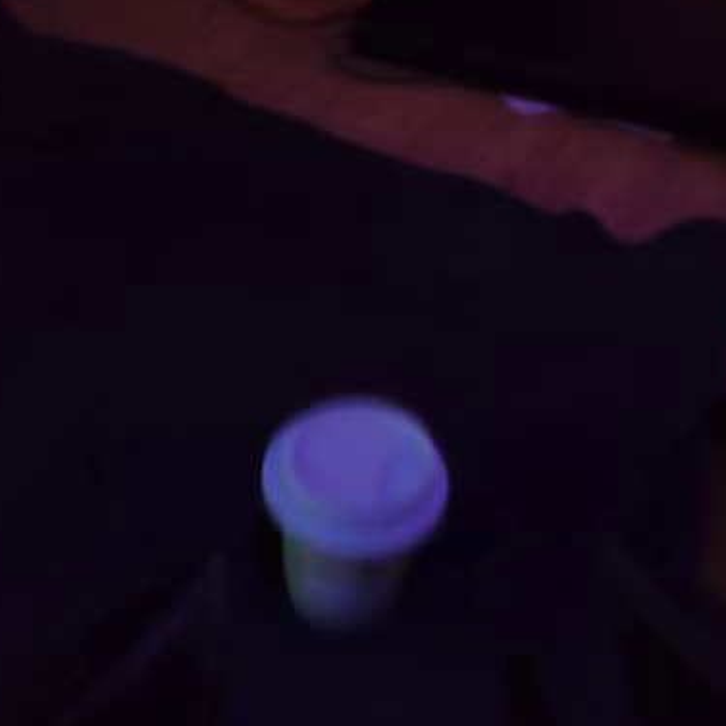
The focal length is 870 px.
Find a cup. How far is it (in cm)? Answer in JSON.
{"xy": [353, 472], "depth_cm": 16.4}
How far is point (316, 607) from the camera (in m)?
0.180
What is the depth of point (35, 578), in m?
0.186
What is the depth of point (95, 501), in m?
0.202
